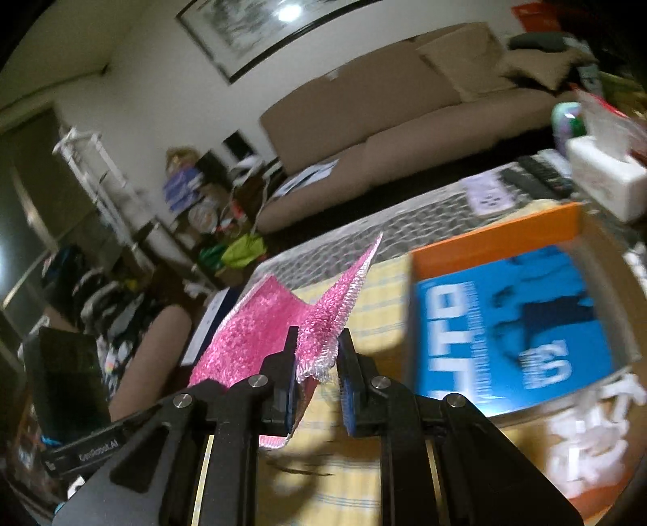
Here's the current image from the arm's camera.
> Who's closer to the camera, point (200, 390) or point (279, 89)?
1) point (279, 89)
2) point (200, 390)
2)
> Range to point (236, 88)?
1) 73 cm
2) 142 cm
2)
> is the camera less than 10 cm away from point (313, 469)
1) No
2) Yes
1)
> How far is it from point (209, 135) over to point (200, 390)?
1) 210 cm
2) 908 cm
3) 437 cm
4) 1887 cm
1)
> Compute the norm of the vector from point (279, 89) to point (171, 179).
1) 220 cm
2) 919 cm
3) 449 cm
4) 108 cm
4)
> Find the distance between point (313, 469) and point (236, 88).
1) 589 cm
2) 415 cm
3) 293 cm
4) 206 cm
4)
